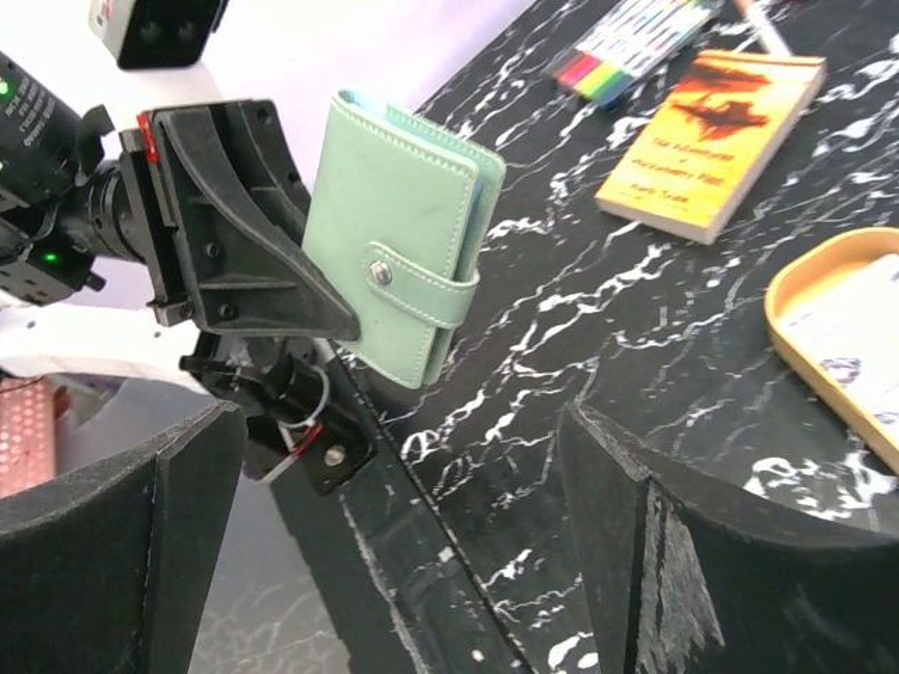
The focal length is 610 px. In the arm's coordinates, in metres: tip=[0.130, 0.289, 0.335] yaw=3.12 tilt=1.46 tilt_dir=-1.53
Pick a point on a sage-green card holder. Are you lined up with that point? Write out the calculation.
Sage-green card holder: at (406, 186)
Spot straight below the gripper: (661, 606)
Gap right in the picture ≈ -0.007 m
Gap up in the picture ≈ 0.098 m
Picture right, in the arm's axes = (cos(yaw), sin(yaw)) = (cos(3.12), sin(3.12)) = (-1.000, 0.022)
Picture up, in the arm's axes = (-sin(yaw), cos(yaw)) = (-0.022, -1.000)
Move = gap right · picture right + gap up · picture up = -0.007 · (-1.000, 0.022) + 0.098 · (-0.022, -1.000) = (0.005, -0.098) m
Goal = tip + move = (0.130, 0.289) + (0.005, -0.098) = (0.135, 0.191) m
Distance to move = √(0.005² + (-0.098)²) = 0.098 m
Lined up (within 0.02 m)? 0.098 ≥ 0.02, so no
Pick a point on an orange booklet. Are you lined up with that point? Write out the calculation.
Orange booklet: at (680, 181)
Spot straight below the gripper: (661, 606)
Gap right in the picture ≈ 0.088 m
Gap up in the picture ≈ 0.313 m
Picture right, in the arm's axes = (cos(yaw), sin(yaw)) = (cos(3.12), sin(3.12)) = (-1.000, 0.022)
Picture up, in the arm's axes = (-sin(yaw), cos(yaw)) = (-0.022, -1.000)
Move = gap right · picture right + gap up · picture up = 0.088 · (-1.000, 0.022) + 0.313 · (-0.022, -1.000) = (-0.095, -0.311) m
Goal = tip + move = (0.130, 0.289) + (-0.095, -0.311) = (0.035, -0.022) m
Distance to move = √((-0.095)² + (-0.311)²) = 0.325 m
Lined up (within 0.02 m)? 0.325 ≥ 0.02, so no
